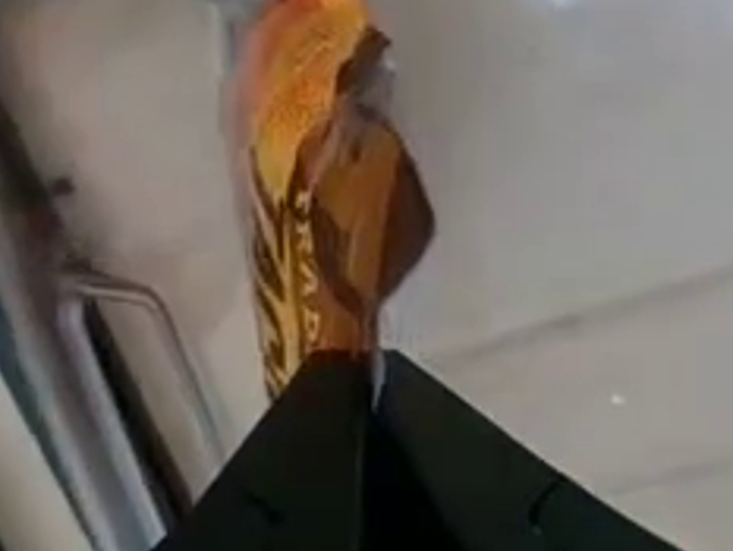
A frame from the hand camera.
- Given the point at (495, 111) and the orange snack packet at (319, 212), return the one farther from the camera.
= point at (495, 111)
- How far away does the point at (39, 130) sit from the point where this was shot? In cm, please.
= 21.9
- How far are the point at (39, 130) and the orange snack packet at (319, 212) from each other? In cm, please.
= 13.6
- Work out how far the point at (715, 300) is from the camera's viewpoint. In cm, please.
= 22.8
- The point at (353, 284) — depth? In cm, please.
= 10.3
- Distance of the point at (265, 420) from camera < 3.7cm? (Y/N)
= N
